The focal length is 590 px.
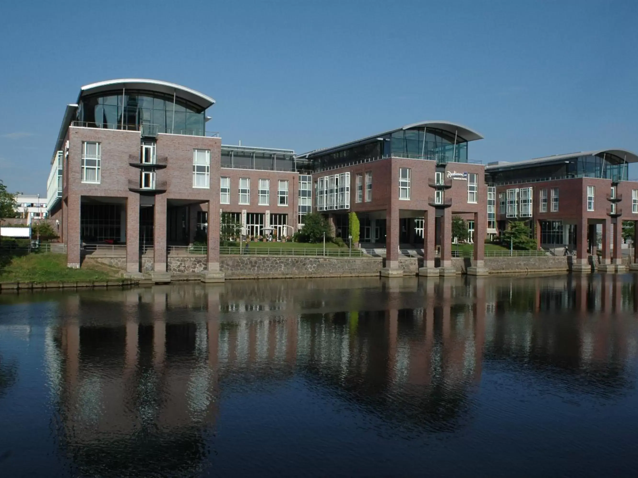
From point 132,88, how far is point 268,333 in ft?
90.2

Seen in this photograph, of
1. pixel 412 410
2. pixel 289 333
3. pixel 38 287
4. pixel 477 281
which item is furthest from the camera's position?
pixel 477 281

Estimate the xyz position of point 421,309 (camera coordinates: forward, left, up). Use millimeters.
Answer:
(32223, -5651, -3877)

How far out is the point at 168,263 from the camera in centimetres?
4589

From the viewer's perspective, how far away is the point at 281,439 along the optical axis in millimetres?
12468

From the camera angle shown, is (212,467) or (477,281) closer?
(212,467)

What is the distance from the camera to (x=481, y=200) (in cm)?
6026

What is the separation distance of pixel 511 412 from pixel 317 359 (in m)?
7.15

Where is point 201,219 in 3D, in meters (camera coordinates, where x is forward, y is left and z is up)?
(65.66, 13.00, 2.20)

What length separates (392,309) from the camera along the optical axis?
32156 millimetres

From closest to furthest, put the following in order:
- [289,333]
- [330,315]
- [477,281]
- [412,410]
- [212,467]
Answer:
[212,467], [412,410], [289,333], [330,315], [477,281]

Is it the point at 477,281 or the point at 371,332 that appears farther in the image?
the point at 477,281

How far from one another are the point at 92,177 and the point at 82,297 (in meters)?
12.1

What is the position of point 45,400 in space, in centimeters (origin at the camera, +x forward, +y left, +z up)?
(1487, 684, -404)

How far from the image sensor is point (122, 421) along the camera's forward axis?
13.3 m

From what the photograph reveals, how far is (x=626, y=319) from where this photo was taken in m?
29.8

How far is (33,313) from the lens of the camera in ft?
93.5

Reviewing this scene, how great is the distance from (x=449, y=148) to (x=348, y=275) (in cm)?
1718

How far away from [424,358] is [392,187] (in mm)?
36702

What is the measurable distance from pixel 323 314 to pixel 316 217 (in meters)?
36.0

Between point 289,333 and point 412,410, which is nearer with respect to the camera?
point 412,410

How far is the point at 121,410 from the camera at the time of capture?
14009 millimetres

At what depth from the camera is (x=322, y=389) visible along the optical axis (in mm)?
15993
